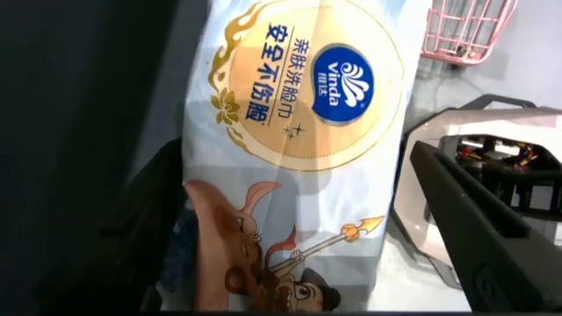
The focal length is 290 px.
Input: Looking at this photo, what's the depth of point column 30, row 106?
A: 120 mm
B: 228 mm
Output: B
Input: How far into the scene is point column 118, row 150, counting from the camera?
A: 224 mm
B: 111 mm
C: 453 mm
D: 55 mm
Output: A
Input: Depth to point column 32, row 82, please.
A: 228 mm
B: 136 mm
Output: A
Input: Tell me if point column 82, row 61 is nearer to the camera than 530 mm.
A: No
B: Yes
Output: B
